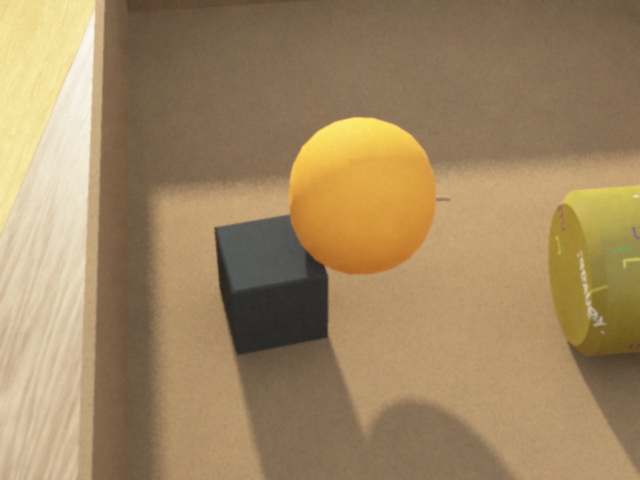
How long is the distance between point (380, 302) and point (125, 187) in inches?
6.92

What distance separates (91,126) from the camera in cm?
59.5

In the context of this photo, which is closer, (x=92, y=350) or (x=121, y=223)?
(x=92, y=350)

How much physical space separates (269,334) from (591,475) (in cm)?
18.2

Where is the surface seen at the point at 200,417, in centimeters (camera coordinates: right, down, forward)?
(-6.2, 9.2, 61.0)

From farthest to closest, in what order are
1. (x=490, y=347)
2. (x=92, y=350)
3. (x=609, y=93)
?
(x=609, y=93) > (x=490, y=347) > (x=92, y=350)

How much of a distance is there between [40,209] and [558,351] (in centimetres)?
32.5

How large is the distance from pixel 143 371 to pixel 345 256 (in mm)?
132

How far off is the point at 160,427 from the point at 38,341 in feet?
0.31

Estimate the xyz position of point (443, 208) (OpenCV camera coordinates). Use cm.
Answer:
(7.6, -1.9, 72.3)

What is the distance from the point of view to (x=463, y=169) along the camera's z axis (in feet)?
2.46

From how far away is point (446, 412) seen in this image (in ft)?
2.01

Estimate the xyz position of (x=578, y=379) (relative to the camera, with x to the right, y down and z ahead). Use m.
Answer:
(0.138, 0.075, 0.628)

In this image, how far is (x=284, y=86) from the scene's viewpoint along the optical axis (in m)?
0.81

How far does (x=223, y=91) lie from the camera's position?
0.81m

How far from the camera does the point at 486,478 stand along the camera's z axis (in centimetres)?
58.4

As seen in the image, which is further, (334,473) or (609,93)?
(609,93)

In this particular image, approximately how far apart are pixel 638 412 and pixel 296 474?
0.597 ft

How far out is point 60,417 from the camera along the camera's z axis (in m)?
0.61

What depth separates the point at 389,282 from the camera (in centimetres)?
67.8

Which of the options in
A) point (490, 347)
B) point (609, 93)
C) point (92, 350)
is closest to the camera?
point (92, 350)

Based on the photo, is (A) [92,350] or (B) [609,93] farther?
(B) [609,93]

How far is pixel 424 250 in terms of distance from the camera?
697 millimetres
